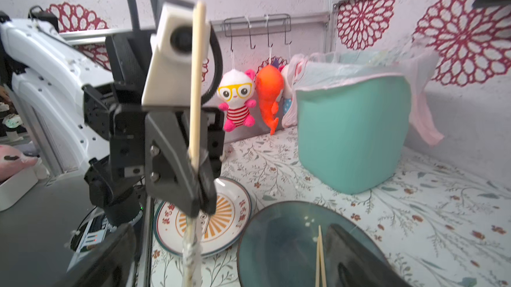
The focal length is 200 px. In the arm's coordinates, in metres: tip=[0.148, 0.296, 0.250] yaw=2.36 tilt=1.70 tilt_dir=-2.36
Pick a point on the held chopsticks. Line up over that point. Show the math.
Held chopsticks: at (196, 89)
Going straight down, the gripper lands: below the picture
Error right in the picture ≈ -0.015 m
Error up in the picture ≈ 0.050 m
Picture right, in the arm's axes = (cos(yaw), sin(yaw)) = (cos(2.36), sin(2.36)) = (-0.710, 0.704)
Picture up, in the arm's axes = (-sin(yaw), cos(yaw)) = (-0.704, -0.710)
Move = error right · picture right + error up · picture up = -0.015 · (-0.710, 0.704) + 0.050 · (-0.704, -0.710) = (-0.025, -0.046) m
Target = tip + move = (0.148, 0.296) + (-0.025, -0.046) = (0.123, 0.250) m
Length of the move = √((-0.025)² + (-0.046)²) = 0.052 m
Lined up to begin with (within 0.02 m)? 0.052 ≥ 0.02, so no
